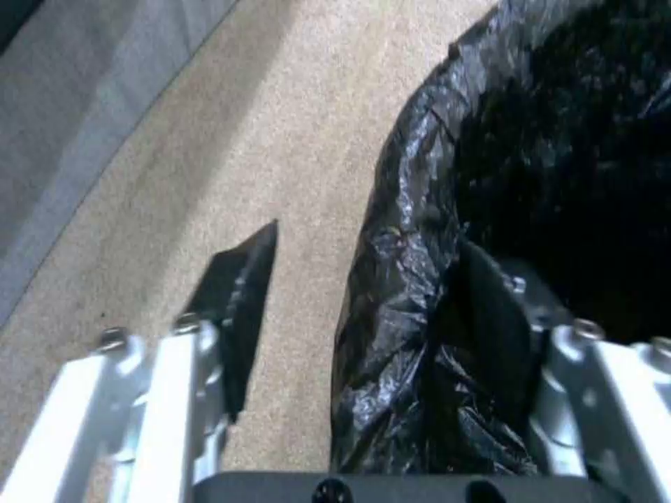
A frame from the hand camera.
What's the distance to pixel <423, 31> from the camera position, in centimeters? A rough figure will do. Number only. 47
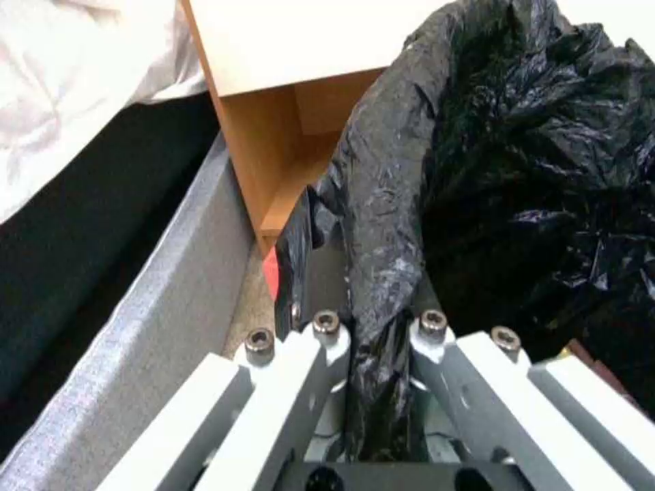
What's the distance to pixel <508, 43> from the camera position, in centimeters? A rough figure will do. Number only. 17
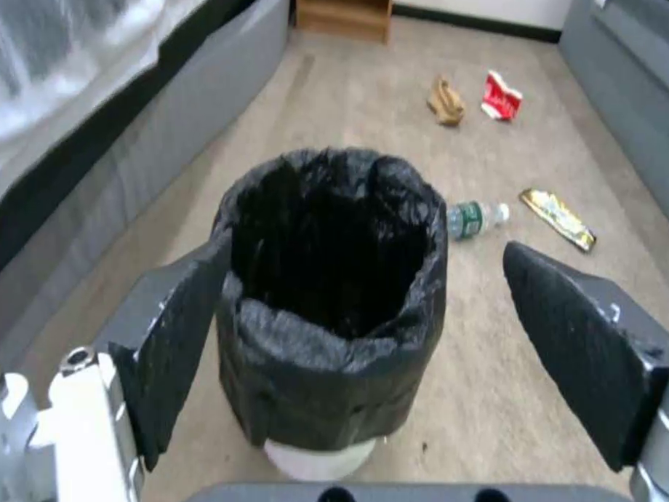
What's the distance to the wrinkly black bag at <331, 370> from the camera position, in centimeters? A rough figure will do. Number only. 30
